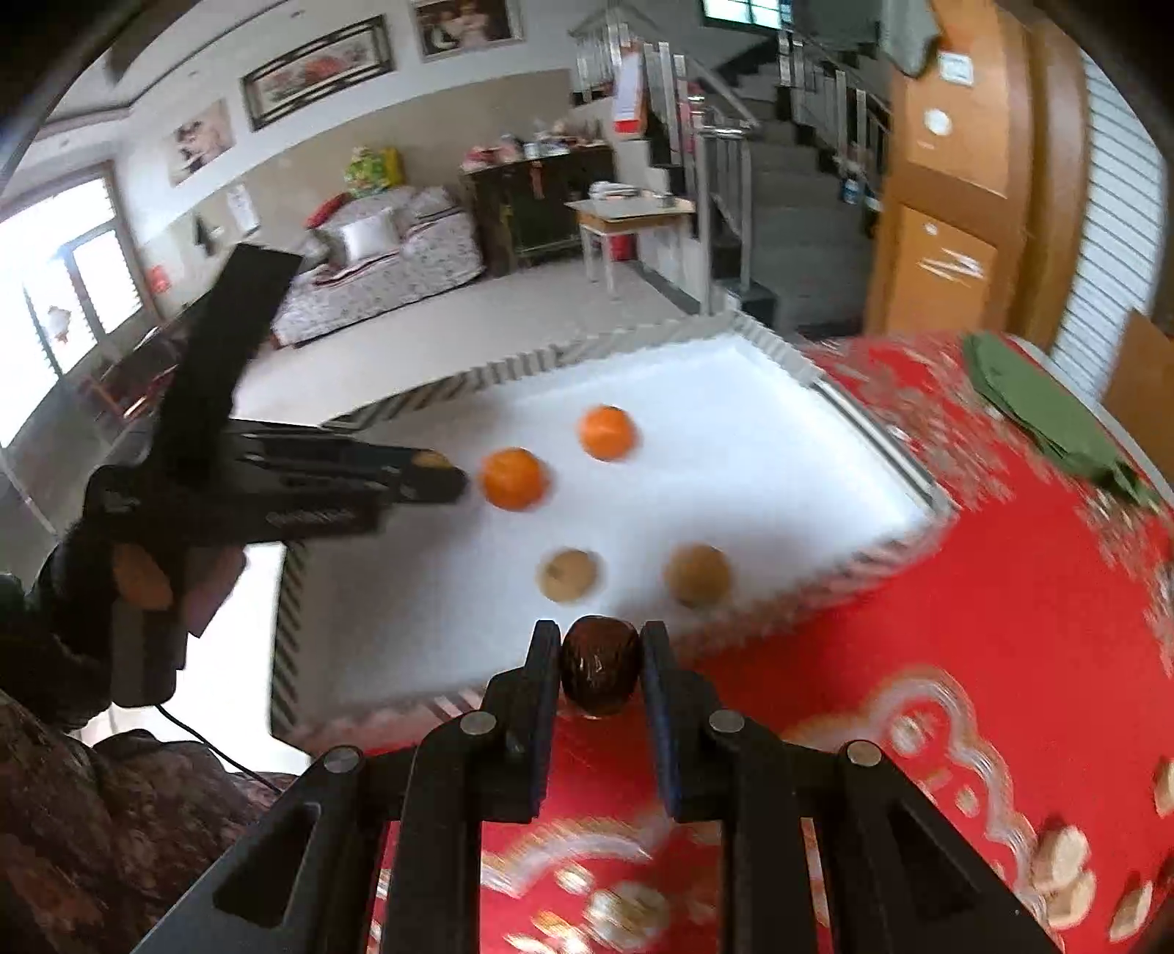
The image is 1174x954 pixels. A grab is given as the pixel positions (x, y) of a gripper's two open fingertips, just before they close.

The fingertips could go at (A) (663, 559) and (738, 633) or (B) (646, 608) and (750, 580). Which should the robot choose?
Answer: B

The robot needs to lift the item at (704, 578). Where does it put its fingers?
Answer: [[659, 614], [734, 569]]

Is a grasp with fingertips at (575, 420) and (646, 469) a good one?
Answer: Yes

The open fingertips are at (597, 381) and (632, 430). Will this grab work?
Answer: No

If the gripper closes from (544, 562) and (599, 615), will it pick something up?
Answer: Yes

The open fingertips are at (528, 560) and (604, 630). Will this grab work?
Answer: Yes

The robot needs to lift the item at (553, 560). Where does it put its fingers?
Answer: [[532, 601], [611, 579]]

